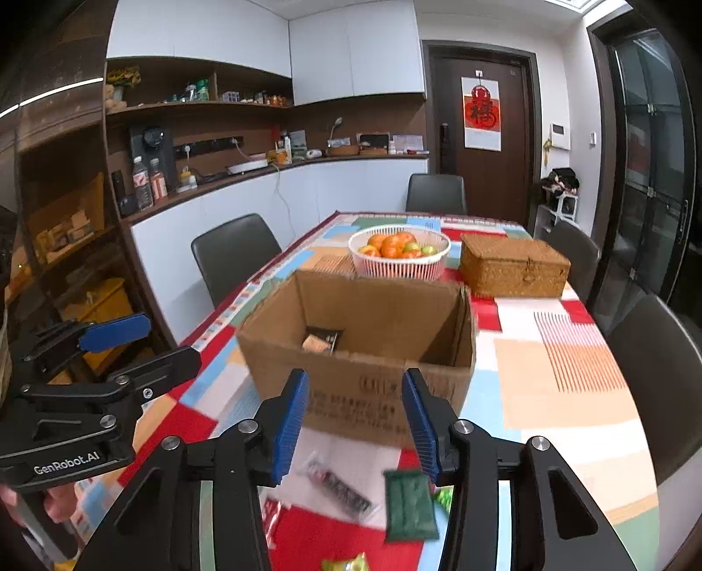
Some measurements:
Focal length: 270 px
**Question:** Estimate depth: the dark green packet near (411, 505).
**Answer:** Its depth is about 8.6 inches.

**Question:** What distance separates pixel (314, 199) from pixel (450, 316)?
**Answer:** Roughly 76.6 inches.

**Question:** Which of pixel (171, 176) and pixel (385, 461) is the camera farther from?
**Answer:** Pixel (171, 176) is deeper.

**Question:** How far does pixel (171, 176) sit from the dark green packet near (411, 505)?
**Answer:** 65.2 inches or so.

